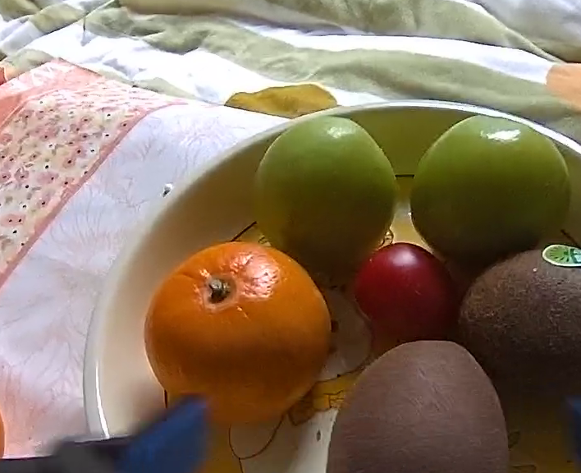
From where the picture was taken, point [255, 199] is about 9.0 in away.
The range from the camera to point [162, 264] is 9.1 in.
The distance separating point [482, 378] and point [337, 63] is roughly 21.6 in.
